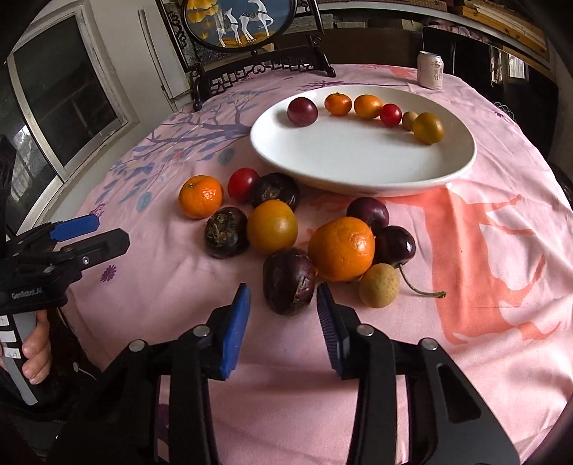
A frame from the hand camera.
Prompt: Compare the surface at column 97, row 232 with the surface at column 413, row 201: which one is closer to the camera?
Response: surface at column 413, row 201

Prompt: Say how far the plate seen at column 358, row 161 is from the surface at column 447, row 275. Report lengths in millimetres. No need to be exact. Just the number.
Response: 135

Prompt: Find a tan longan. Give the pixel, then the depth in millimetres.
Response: column 379, row 290, 109 millimetres

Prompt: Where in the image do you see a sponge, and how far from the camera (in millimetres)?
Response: Sponge not found.

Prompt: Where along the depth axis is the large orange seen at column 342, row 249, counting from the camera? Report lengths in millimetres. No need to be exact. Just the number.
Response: 116

